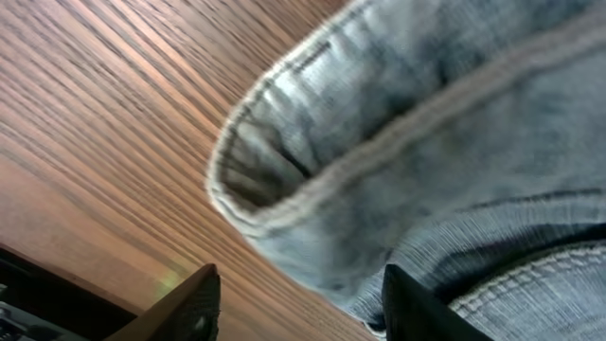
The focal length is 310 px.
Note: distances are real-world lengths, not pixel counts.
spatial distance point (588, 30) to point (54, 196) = 21.5 cm
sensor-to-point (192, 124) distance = 10.7 cm
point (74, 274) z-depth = 21.8 cm
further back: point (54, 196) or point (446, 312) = Point (54, 196)
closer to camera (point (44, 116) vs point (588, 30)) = Point (588, 30)
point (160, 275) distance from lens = 19.1 cm
